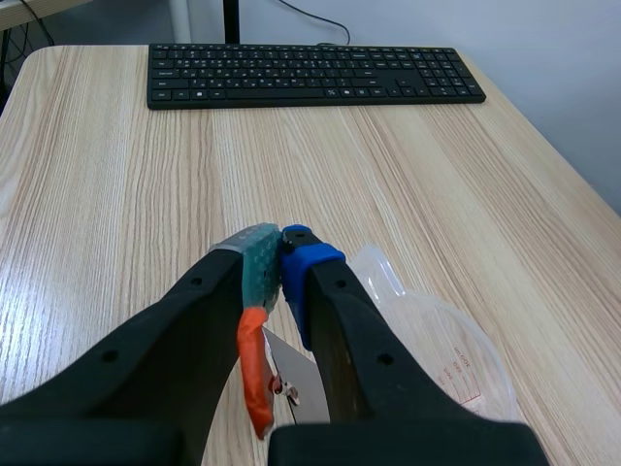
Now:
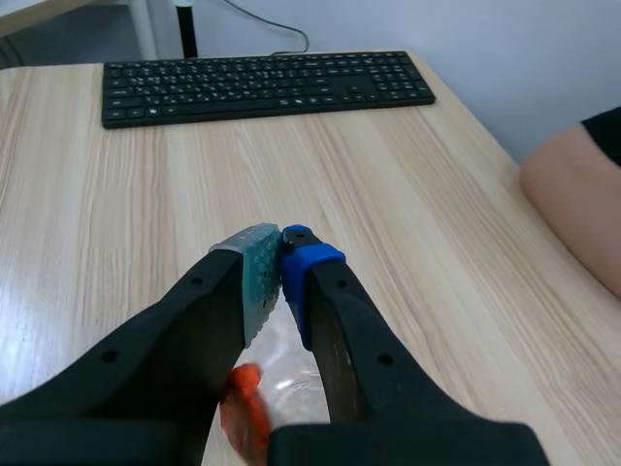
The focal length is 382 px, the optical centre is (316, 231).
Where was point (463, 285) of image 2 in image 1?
[523, 289]
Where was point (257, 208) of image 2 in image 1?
[307, 197]
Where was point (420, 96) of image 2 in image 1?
[470, 94]
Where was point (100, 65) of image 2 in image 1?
[145, 46]
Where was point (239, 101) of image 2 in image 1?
[286, 89]
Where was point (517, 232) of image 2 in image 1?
[577, 237]
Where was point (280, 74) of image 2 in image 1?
[327, 64]
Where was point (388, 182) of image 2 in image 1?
[441, 178]
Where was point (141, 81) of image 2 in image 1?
[186, 63]
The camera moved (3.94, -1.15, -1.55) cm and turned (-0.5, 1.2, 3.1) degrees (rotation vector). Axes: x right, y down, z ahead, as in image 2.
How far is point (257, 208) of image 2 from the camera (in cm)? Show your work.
Match in image 1: (307, 197)
Lens distortion: small
Corrected for the turn = (307, 197) rotated by (0.5, -1.2, -3.1) degrees = (297, 194)
Parallax in x = 297 - 257 = 40 px
Pixels from centre = 297 - 316 = -19 px
Depth = (focal length × move right - pixels from centre × move ahead) / parallax = (382 × 3.94 - (-19) × (-1.55)) / 40 = (1505.08 - 29.45) / 40 = 1475.63 / 40 = 36.9 cm
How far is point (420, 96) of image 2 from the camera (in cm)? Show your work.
Match in image 1: (470, 94)
Lens distortion: small
Corrected for the turn = (470, 94) rotated by (0.5, -1.2, -3.1) degrees = (454, 83)
Parallax in x = 454 - 420 = 34 px
Pixels from centre = 454 - 316 = 138 px
Depth = (focal length × move right - pixels from centre × move ahead) / parallax = (382 × 3.94 - 138 × (-1.55)) / 34 = (1505.08 - (-213.9)) / 34 = 1718.98 / 34 = 50.6 cm
